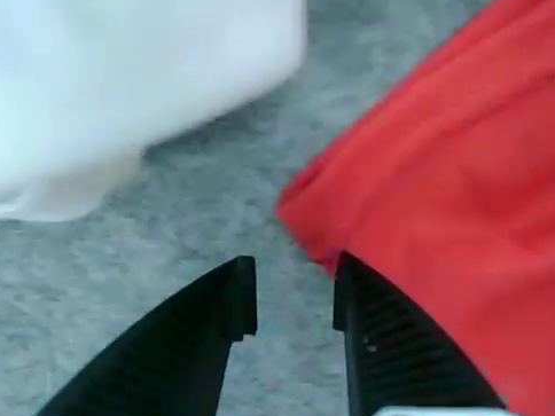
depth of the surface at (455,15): 11.9 centimeters
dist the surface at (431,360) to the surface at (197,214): 7.7 centimeters
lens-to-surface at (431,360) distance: 9.1 centimeters
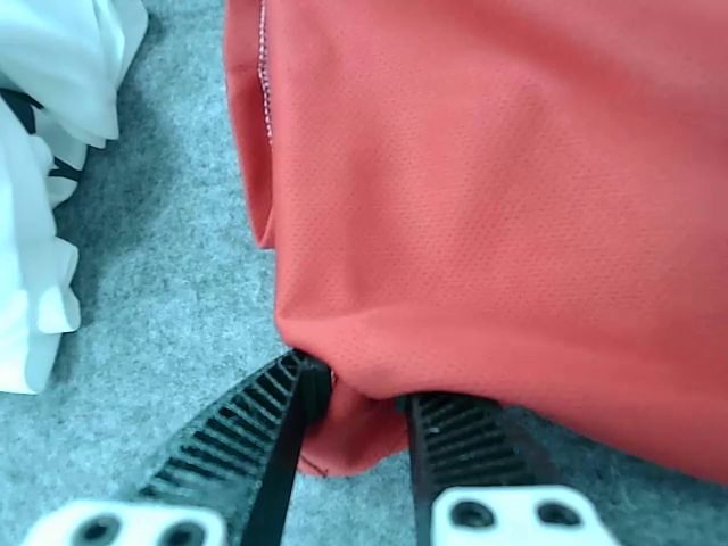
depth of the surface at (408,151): 12.0 centimeters
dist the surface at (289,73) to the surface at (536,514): 10.7 centimeters
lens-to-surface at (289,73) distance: 12.7 centimeters
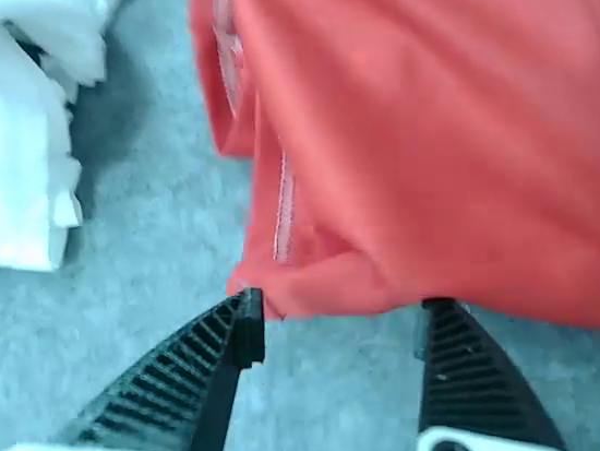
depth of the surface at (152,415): 8.5 centimeters
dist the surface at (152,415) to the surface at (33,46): 17.6 centimeters
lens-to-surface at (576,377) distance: 17.4 centimeters
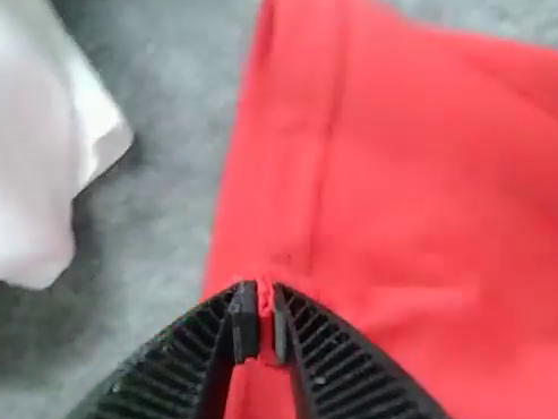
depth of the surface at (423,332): 14.5 centimeters
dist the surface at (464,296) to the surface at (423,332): 1.6 centimeters
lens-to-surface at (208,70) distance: 15.9 centimeters
